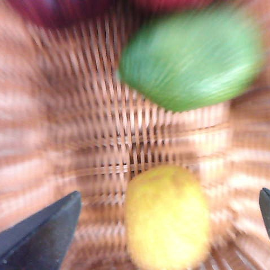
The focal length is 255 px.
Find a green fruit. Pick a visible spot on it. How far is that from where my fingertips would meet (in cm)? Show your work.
Where the fingertips would meet: at (173, 196), depth ~ 12.3 cm
Green fruit: at (192, 56), depth ~ 15.3 cm
Forward = object depth - fingertip depth = 15.3 - 12.3 = 3.0 cm
Right of the fingertips ~ 1.2 cm
Down from the fingertips ~ -7.7 cm
Straight-line distance = sqrt(forward**2 + right**2 + down**2) = sqrt(3.0**2 + 1.2**2 + (-7.7)**2) = 8.4 cm
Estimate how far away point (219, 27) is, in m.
0.16
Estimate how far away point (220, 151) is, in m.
0.21
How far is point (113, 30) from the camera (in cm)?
19.4
